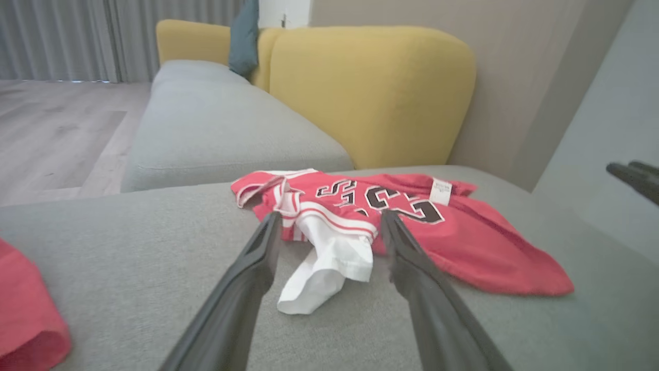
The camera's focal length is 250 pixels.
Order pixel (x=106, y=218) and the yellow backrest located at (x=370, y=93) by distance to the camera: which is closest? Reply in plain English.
Pixel (x=106, y=218), it seems.
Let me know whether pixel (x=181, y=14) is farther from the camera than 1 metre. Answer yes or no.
Yes.
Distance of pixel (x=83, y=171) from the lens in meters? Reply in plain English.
Its depth is about 1.060 metres.
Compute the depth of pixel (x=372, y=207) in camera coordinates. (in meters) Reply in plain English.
I'd estimate 0.350 metres.
